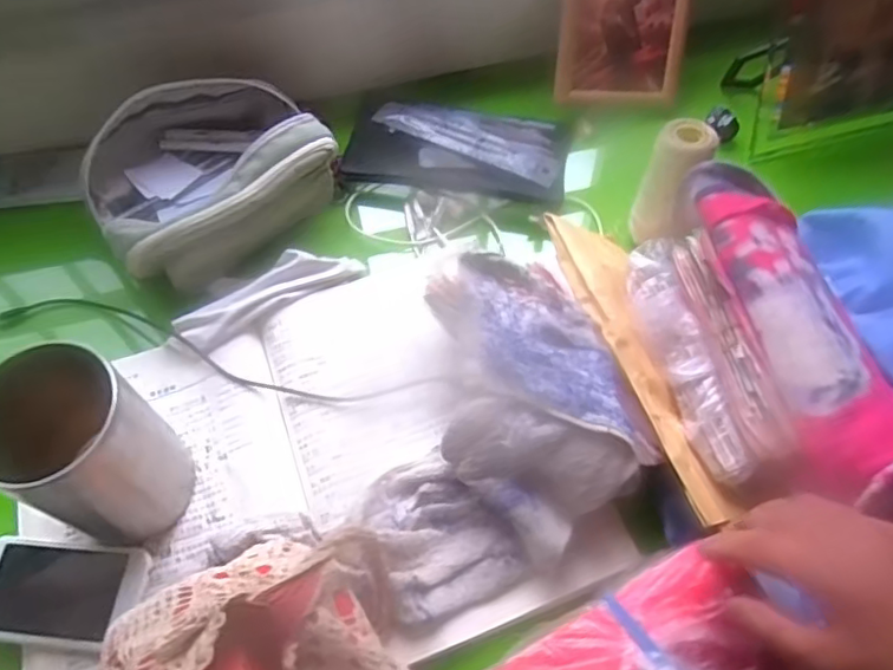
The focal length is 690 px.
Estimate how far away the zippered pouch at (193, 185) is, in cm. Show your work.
Opposite edges: (80, 183), (334, 183)
Actual span ≈ 23.2 cm
Span in pixels = 334 − 80 = 254 px
Depth = focal length × actual span ÷ span in pixels = 690 × 23.2 ÷ 254 = 63.0 cm
